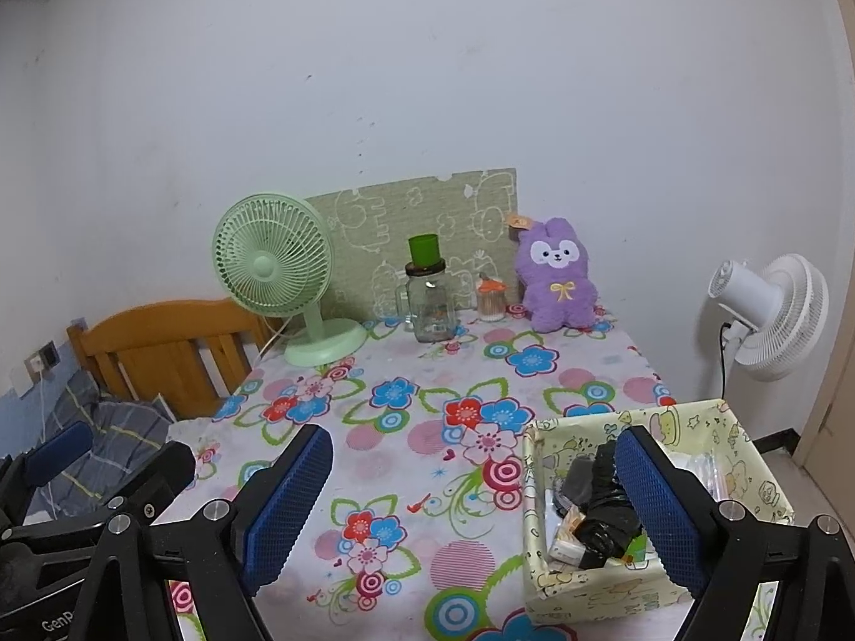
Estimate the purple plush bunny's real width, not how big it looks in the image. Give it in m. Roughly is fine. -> Roughly 0.12 meters.
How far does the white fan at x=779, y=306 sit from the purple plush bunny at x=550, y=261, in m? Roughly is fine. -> Roughly 0.50 meters.
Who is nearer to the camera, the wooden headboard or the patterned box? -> The patterned box.
